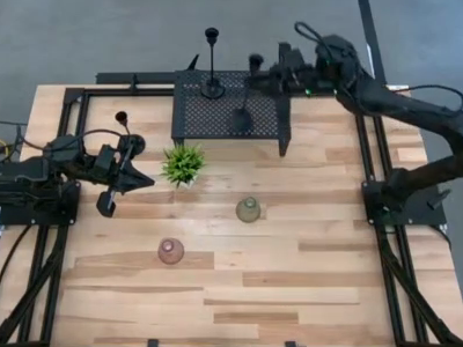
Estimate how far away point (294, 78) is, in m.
0.73
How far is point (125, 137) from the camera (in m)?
0.83
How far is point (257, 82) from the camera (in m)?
0.81
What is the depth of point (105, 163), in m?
0.81
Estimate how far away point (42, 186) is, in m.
0.82
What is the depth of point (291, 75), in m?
0.73
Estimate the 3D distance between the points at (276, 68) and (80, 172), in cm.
48.9
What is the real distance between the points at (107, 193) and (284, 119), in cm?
41.3
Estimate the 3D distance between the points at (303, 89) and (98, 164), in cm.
45.6
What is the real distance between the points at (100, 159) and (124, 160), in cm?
6.5
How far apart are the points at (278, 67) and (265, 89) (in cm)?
5.5
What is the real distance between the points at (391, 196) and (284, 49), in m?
0.45
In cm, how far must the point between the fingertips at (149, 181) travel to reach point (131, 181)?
4.0
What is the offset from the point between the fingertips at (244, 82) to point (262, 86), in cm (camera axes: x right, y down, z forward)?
3.7, 1.0, -1.7
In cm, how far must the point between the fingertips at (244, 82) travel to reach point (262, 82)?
4.2
